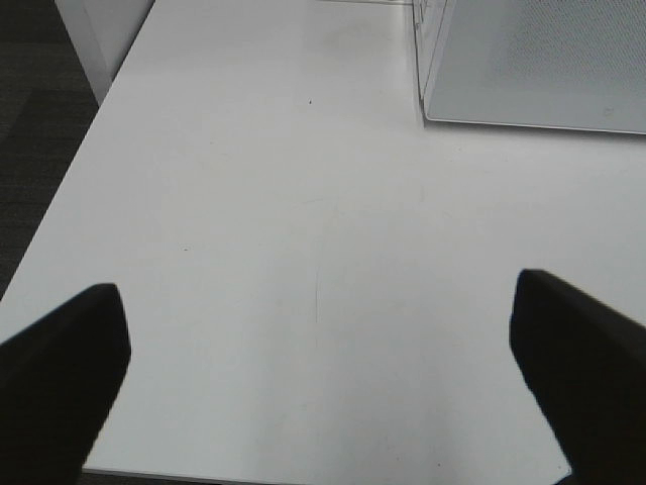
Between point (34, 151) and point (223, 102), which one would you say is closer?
point (223, 102)

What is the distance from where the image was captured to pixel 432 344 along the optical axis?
0.38 metres

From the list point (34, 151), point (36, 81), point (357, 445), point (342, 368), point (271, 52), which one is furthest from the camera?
point (36, 81)

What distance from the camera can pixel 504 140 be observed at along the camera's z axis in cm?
52.5

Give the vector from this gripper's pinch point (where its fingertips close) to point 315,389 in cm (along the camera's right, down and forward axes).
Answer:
(-0.4, 9.0, 24.0)

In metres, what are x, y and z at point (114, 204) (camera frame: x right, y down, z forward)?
(-0.190, -0.014, 0.462)

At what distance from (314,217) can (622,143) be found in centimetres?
33.6

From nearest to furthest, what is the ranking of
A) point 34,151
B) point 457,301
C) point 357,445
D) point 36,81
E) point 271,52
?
point 357,445
point 457,301
point 271,52
point 34,151
point 36,81

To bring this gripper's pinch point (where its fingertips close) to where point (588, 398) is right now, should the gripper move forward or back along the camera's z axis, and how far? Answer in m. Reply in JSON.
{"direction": "back", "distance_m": 0.027}

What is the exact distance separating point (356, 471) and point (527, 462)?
11.4 centimetres

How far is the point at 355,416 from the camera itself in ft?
1.15

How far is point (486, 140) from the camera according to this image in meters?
0.53

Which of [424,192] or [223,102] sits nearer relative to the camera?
[424,192]

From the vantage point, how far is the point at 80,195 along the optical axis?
0.47 m

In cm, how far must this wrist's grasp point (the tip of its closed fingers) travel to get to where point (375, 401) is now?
25.7

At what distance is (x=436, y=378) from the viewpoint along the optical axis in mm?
367

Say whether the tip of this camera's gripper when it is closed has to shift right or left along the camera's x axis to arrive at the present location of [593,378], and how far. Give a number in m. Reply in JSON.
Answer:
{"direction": "right", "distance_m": 0.050}

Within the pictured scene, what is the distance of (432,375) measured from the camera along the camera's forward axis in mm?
369

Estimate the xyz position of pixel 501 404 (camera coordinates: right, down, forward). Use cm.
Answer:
(12.8, 13.1, 35.7)

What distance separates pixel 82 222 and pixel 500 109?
0.41 m

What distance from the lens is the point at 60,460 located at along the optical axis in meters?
0.09

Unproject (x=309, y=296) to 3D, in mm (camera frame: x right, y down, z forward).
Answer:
(-10, 62, 407)

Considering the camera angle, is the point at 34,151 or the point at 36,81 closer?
the point at 34,151

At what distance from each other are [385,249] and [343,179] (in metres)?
0.09

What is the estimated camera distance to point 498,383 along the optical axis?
36.6cm

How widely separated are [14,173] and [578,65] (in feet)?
5.68

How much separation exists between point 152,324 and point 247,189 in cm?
15.4
